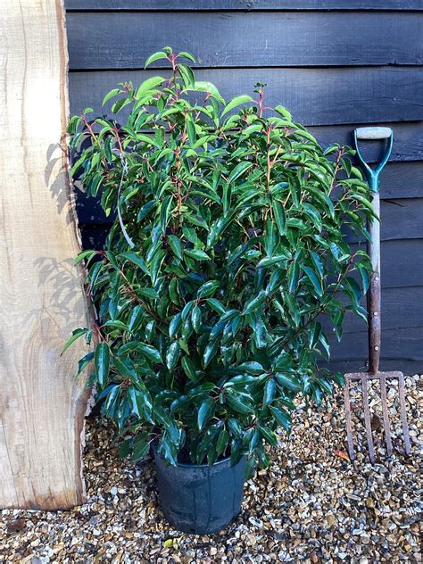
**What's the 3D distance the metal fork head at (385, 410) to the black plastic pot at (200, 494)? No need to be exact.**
0.7 metres

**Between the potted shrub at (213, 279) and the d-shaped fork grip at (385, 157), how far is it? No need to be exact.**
0.8 metres

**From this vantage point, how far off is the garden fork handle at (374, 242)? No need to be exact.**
2.3 metres

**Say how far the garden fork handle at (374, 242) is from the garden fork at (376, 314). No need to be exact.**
0.2 metres

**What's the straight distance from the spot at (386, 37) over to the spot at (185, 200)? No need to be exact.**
0.9 metres

